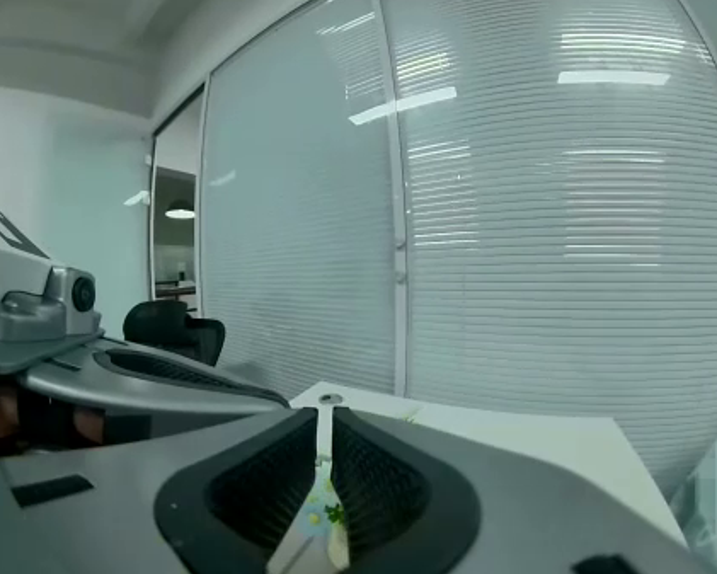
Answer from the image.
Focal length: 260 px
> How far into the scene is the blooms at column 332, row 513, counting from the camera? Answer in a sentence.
The camera is 0.180 metres from the blooms at column 332, row 513.
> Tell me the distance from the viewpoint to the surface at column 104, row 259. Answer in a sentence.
That's 1.389 metres.
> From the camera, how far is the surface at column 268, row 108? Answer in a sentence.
I'd say 0.963 metres.
